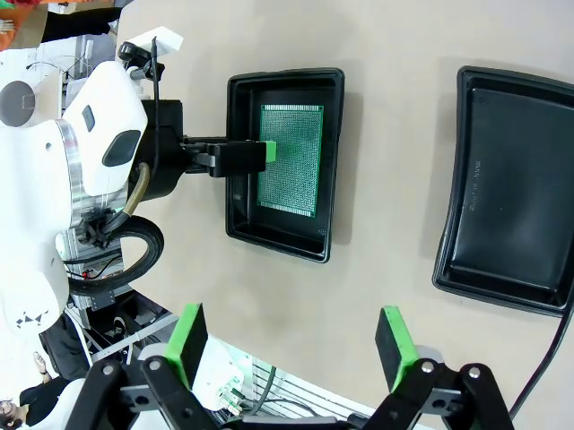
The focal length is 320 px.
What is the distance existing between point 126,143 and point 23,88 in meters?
1.753

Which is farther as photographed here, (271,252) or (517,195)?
(271,252)

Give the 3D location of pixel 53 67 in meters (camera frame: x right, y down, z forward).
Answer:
(-2.146, -1.440, 2.140)

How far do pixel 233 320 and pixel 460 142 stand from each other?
1.272 ft

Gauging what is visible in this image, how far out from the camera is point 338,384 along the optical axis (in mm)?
383

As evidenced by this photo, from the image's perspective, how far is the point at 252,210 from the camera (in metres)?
0.395

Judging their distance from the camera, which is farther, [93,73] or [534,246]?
[534,246]

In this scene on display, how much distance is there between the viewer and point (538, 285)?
226 millimetres

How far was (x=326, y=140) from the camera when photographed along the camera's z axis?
32.0 cm

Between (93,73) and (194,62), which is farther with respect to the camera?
(194,62)

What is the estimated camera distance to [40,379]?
72.26 inches

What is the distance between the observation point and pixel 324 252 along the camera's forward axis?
31.9cm

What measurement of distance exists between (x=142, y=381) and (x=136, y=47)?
0.246 meters

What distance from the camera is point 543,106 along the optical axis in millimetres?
195

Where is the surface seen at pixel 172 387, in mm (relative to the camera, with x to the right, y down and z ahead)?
(-32, 47, 80)

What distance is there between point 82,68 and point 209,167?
3.045 meters

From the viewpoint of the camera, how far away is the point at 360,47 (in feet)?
0.905
